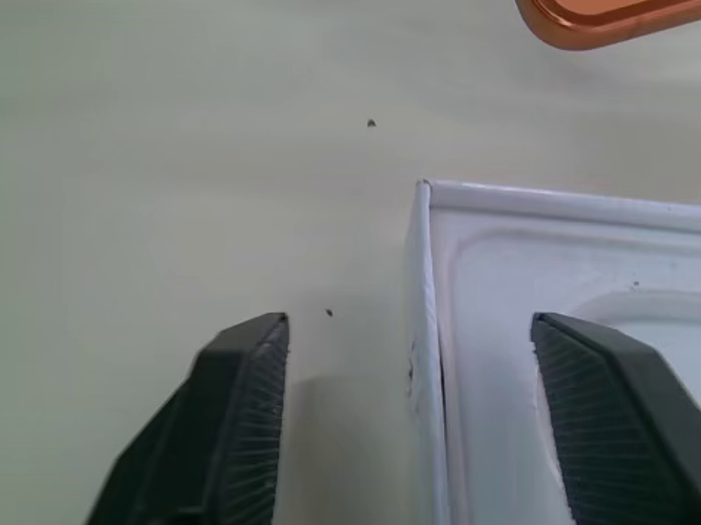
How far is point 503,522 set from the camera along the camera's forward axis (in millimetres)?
95

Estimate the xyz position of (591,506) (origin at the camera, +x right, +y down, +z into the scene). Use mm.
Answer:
(32, 32, 74)

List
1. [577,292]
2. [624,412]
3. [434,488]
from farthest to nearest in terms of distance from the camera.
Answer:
[577,292]
[434,488]
[624,412]

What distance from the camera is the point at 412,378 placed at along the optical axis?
109mm

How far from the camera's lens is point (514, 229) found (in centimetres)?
12.6

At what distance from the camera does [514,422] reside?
104mm

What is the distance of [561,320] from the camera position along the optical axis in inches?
3.62

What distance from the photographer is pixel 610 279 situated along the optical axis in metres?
0.125

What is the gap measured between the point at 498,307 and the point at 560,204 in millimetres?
28

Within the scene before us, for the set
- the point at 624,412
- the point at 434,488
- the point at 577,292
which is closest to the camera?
the point at 624,412

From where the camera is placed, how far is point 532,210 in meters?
0.127

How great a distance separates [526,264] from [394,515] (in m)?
0.059

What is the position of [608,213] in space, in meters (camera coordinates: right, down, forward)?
(0.056, -0.011, 0.127)

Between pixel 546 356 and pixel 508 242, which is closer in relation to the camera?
pixel 546 356

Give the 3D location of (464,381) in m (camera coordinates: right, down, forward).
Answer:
(0.021, 0.022, 0.107)

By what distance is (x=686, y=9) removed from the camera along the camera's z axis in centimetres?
11.6

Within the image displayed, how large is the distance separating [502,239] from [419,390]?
40 millimetres

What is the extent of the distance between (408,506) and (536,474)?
0.078 feet

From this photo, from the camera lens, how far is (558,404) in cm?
8.7

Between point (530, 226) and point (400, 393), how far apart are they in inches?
1.87

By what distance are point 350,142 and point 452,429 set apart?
0.080m

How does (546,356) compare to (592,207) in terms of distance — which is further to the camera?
(592,207)

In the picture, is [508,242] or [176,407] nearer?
[176,407]
